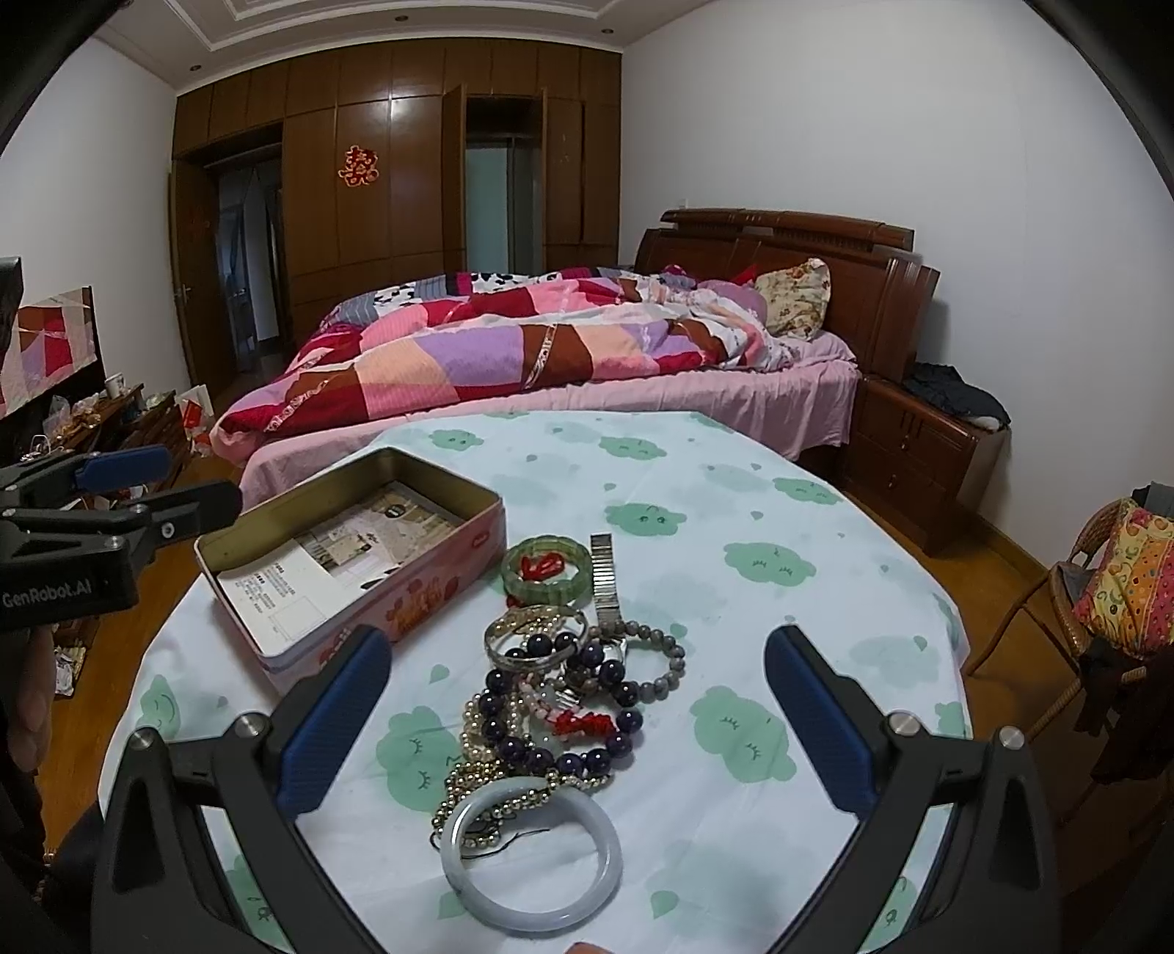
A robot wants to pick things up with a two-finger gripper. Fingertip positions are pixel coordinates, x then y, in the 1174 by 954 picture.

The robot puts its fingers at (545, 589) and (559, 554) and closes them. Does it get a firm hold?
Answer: No

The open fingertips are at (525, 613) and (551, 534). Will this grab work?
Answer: Yes

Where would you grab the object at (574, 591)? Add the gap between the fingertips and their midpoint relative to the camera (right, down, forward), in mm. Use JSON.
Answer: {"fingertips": [[531, 617], [570, 533]], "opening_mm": 88, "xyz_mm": [-14, 47, 301]}

